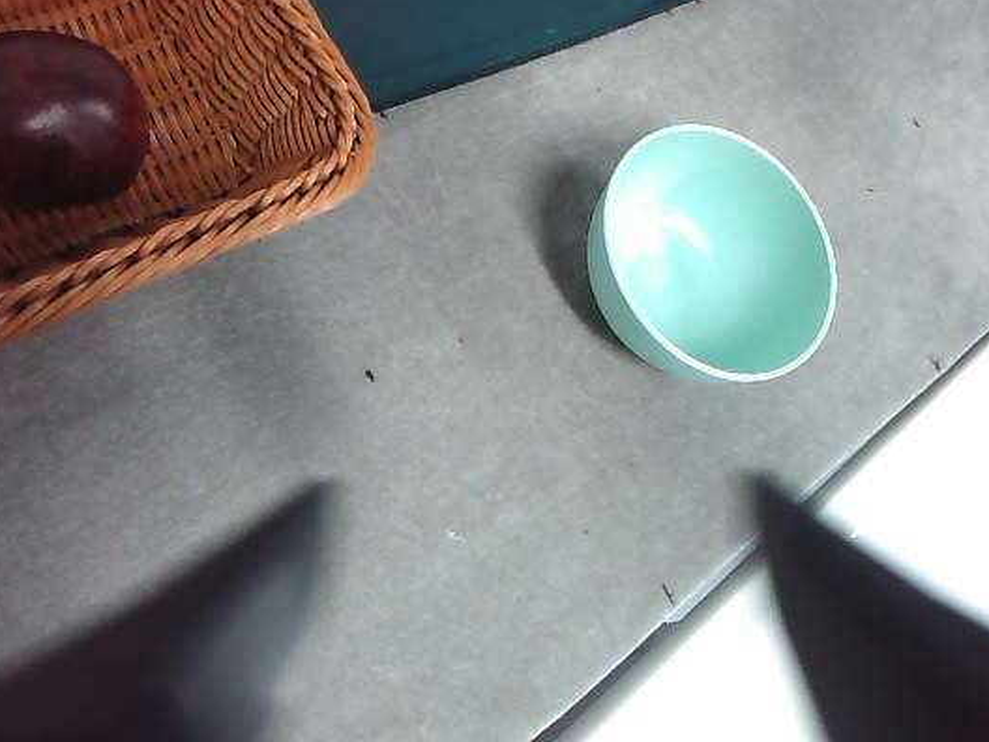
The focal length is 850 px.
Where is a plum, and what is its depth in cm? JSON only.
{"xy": [45, 117], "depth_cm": 26.4}
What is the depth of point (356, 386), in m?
0.342
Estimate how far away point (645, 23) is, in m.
0.475
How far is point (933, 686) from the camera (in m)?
0.071
